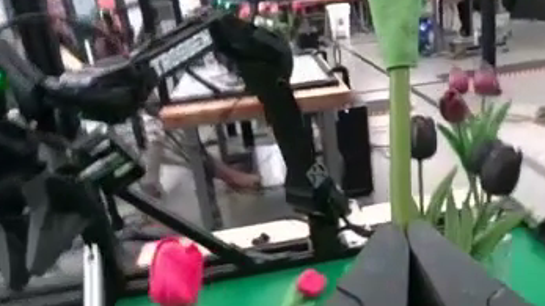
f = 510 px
(1) camera to the point at (29, 179) distance pls
Give it in cm. A rough figure will do.
Solution: Around 46 centimeters
(2) the depth at the point at (52, 66) in cm? A rough figure will do.
Solution: Around 76 centimeters
(3) What's the distance to the point at (297, 253) from the camera position in cm? A rough figure will do.
Solution: Around 91 centimeters
(4) What distance is there between the point at (457, 289) and the point at (29, 179) in cm? A rough figure will do.
Solution: Around 45 centimeters
